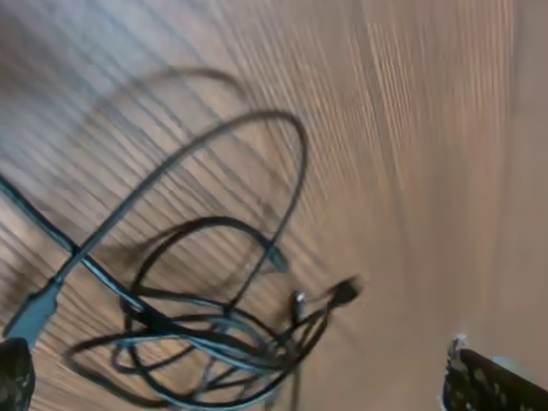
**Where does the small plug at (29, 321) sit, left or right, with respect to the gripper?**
left

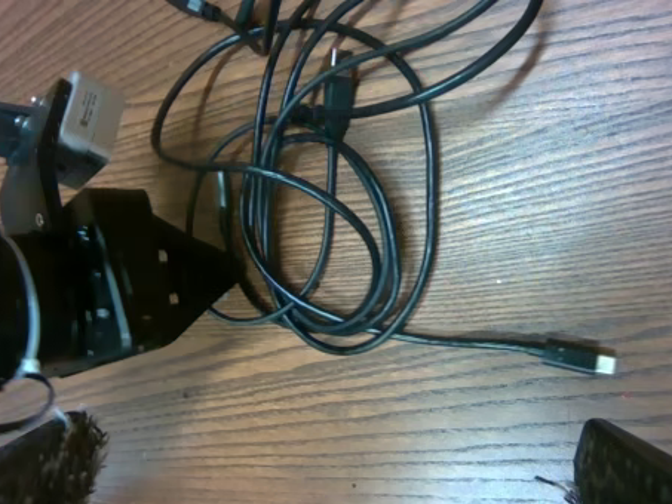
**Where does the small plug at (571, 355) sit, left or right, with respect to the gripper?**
right

